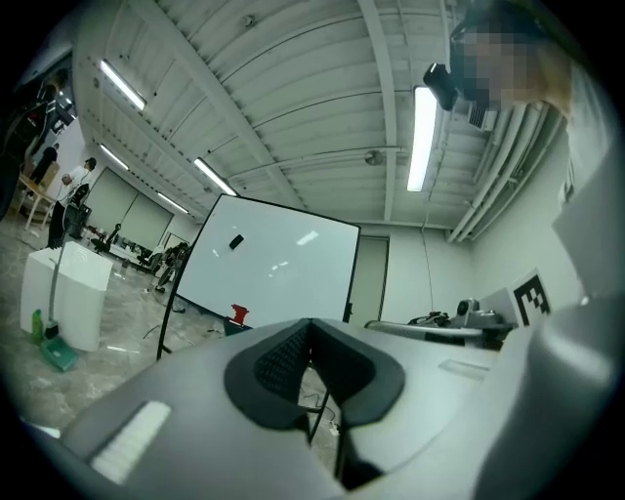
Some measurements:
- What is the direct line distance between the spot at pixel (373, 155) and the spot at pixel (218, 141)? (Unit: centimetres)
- roughly 194.8 cm
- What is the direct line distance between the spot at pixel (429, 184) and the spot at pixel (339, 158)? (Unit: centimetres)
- roughly 115.3 cm
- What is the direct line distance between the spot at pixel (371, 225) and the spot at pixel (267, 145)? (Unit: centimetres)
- roughly 196.9 cm
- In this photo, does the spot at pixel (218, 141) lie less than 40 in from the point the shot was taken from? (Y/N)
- N.
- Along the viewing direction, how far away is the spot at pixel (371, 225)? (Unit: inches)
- Its depth is about 93.7 in.
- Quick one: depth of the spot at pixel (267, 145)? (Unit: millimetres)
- Approximately 1571 mm.
